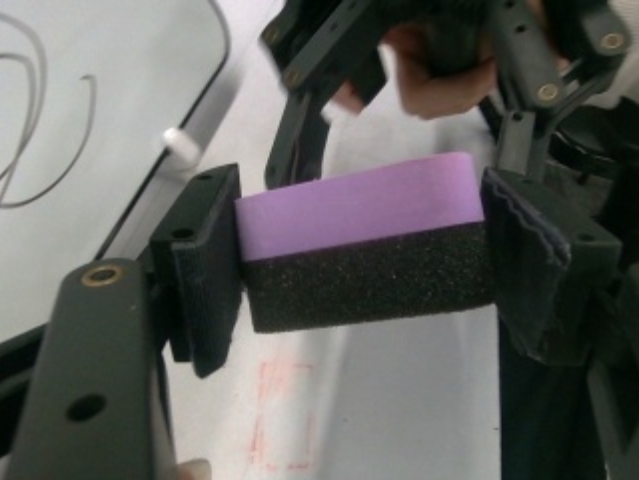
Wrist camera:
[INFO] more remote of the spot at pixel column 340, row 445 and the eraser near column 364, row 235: The spot at pixel column 340, row 445.
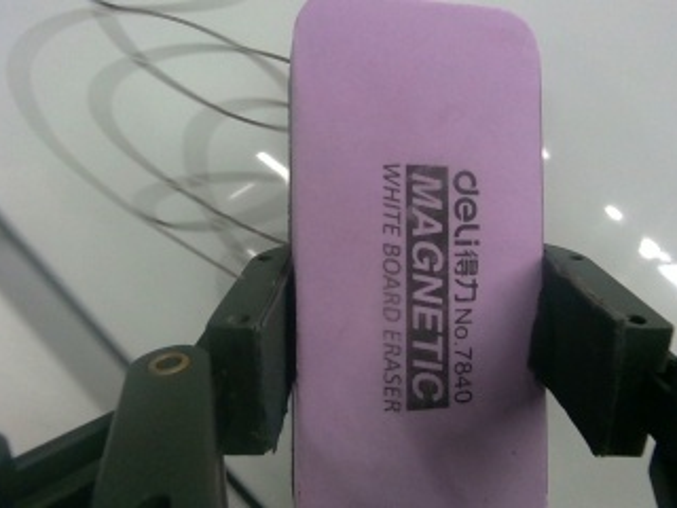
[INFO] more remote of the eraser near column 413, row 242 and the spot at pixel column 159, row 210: The spot at pixel column 159, row 210.
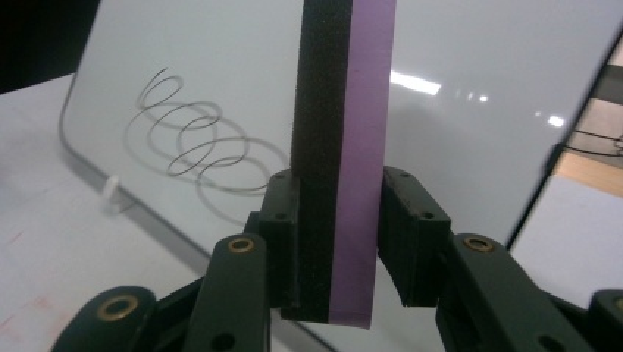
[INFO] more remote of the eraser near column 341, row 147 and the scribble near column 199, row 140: The scribble.
